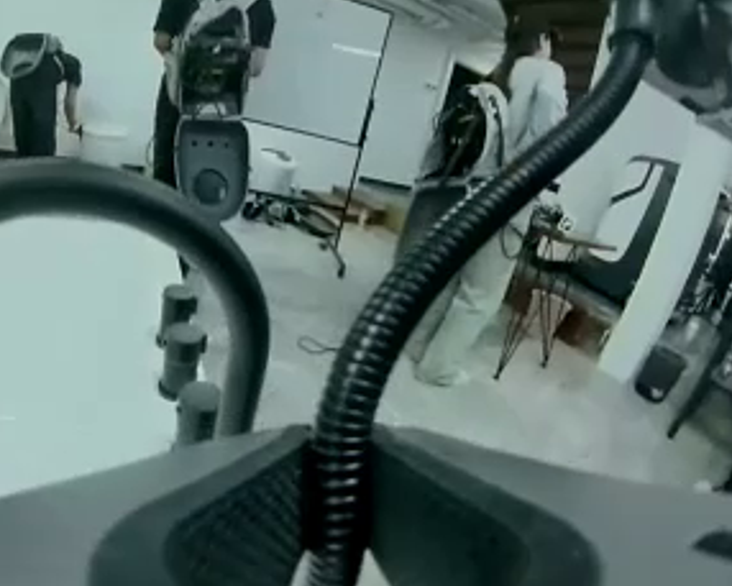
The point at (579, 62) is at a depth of 9.9 ft.
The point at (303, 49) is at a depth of 6.3 ft.
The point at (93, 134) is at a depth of 7.8 ft.
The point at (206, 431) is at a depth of 1.0 ft.
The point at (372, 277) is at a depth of 8.3 ft.
